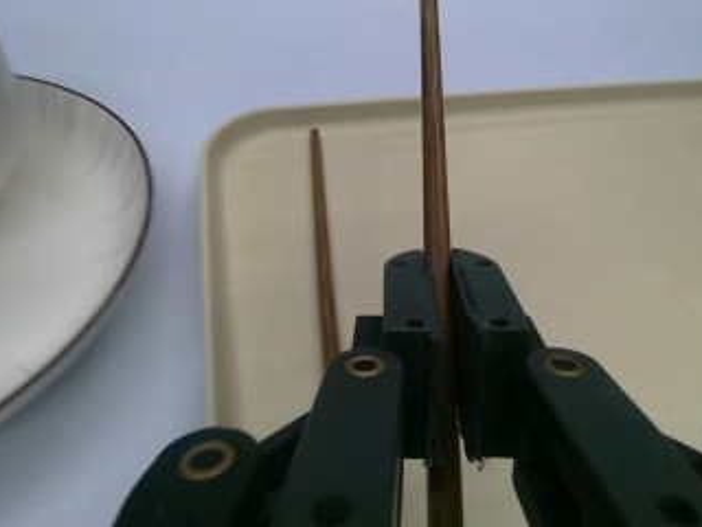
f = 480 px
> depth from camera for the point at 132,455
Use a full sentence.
The estimated depth of the point at 132,455 from the camera is 14.8 centimeters.
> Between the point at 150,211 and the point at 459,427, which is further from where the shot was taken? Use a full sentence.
Of the point at 459,427 and the point at 150,211, the camera is farther from the point at 150,211.
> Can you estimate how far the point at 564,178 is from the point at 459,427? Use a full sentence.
The distance from the point at 459,427 to the point at 564,178 is 18.2 centimeters.
